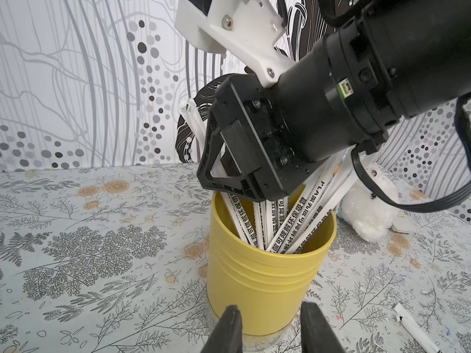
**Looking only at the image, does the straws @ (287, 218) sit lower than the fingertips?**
No.

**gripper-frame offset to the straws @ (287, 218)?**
Right 1.9 cm, down 4.6 cm, forward 12.9 cm.

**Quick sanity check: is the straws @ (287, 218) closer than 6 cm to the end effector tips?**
No.

